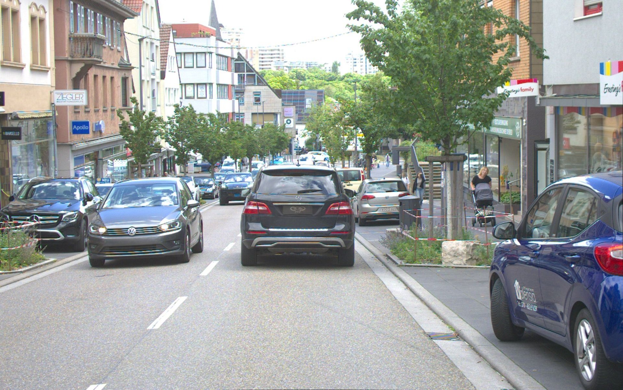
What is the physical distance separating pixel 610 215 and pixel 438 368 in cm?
202

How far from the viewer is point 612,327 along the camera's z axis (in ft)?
23.4

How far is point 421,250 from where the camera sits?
19.4m

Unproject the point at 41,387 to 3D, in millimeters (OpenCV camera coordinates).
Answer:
(-1966, 1428, 8154)

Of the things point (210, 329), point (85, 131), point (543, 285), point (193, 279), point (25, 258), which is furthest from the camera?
point (85, 131)

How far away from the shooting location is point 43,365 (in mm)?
9085

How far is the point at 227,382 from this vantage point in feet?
27.0

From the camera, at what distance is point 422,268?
1818 cm

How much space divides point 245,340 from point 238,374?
1797 millimetres

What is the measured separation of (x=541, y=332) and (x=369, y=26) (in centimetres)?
1231

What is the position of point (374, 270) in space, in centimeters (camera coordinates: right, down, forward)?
(106, 129, 1806)

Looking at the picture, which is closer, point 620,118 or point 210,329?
point 210,329

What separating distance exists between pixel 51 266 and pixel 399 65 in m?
7.19

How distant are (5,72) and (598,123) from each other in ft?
62.8

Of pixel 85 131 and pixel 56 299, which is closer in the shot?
pixel 56 299

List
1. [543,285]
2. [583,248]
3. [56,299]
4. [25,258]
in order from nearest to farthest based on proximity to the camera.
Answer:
[583,248] < [543,285] < [56,299] < [25,258]

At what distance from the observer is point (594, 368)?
7.51 metres

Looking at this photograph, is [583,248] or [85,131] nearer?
[583,248]

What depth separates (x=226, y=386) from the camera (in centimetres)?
799

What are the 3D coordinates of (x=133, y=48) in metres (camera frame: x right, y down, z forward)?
(-9.70, -7.81, 61.47)

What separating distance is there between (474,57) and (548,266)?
35.0 ft

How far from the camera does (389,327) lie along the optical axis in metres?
11.3

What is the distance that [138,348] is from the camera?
32.3 ft
